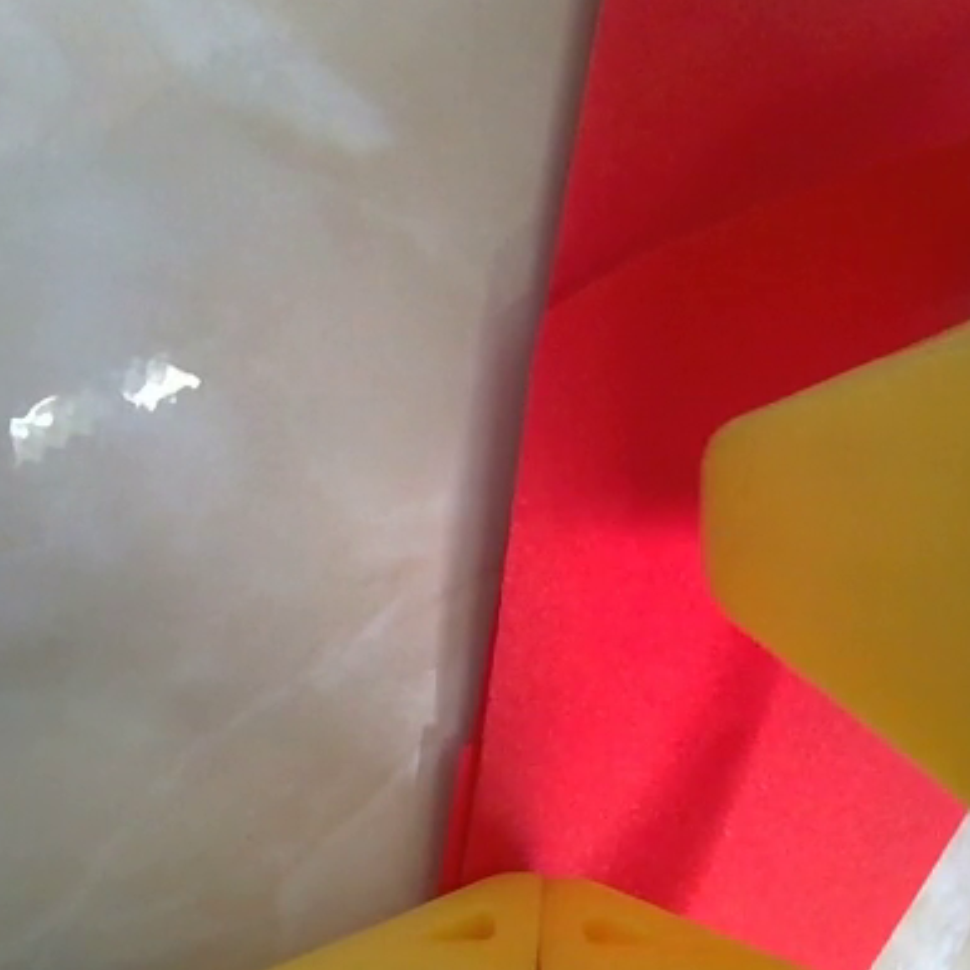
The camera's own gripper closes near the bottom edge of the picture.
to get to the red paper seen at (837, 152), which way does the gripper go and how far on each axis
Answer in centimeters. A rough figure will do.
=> Roughly 3 centimetres to the right, 7 centimetres up and 5 centimetres forward.
